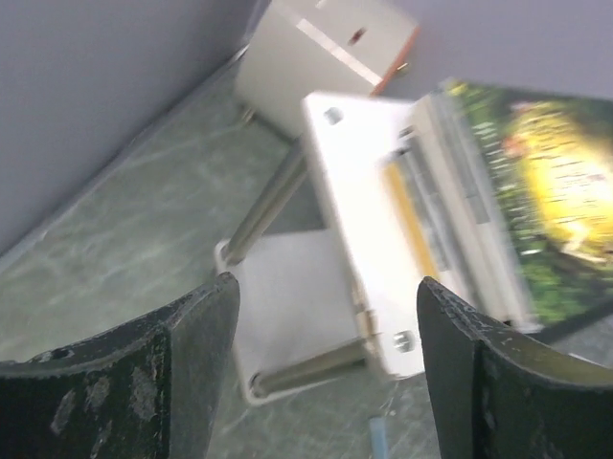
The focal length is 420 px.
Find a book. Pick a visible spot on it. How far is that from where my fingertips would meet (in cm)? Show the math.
Where the fingertips would meet: at (327, 280), depth ~ 14.9 cm
Book: at (558, 220), depth ~ 25.2 cm
Ahead = object depth - fingertip depth = 25.2 - 14.9 = 10.3 cm
Right of the fingertips ~ 13.7 cm
Down from the fingertips ~ -2.5 cm
Total distance = sqrt(ahead**2 + right**2 + down**2) = sqrt(10.3**2 + 13.7**2 + (-2.5)**2) = 17.3 cm
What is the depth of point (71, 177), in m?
0.50
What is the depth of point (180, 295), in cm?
53.2
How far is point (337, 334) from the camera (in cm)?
54.2
